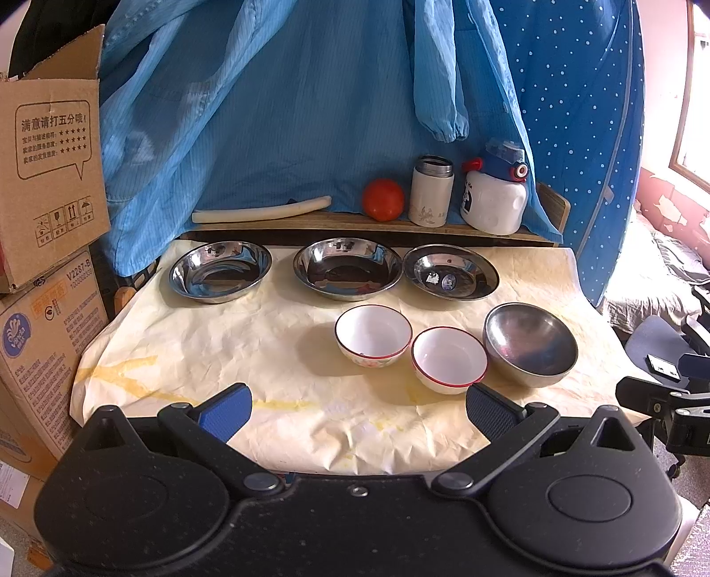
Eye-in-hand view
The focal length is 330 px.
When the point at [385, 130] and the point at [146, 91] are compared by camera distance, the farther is the point at [385, 130].
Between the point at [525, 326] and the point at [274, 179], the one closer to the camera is the point at [525, 326].
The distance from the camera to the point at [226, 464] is 6 centimeters.
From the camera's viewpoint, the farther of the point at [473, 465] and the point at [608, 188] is the point at [608, 188].
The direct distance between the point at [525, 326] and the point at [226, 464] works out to 40 centimeters.
